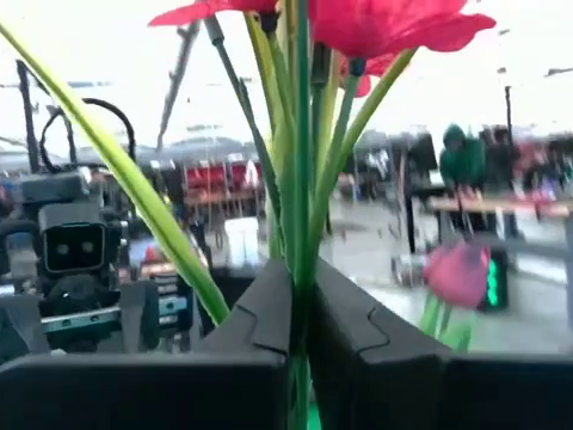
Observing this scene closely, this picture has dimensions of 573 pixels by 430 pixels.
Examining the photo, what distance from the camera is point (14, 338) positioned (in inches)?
9.43

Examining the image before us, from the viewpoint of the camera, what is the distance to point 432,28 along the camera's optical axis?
3.65 inches

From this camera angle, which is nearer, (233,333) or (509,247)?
(233,333)

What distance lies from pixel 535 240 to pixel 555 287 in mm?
568

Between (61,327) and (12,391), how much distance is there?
0.285m

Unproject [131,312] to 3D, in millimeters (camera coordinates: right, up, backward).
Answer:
(-119, -75, -286)

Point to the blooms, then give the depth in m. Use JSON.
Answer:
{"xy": [349, 18], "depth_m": 0.089}

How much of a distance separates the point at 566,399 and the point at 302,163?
70 mm

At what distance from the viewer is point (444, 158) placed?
366.8 cm

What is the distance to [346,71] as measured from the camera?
0.316 ft

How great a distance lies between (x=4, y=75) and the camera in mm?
3951

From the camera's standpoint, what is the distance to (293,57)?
3.66 inches

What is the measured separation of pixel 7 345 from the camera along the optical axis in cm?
24.1

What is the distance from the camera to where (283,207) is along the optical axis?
9.8 cm

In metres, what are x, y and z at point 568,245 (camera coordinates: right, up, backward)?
(1.944, -0.210, -2.841)

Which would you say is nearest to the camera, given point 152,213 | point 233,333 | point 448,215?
point 233,333

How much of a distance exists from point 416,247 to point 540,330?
65.00 inches

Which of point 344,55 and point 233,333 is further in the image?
point 344,55
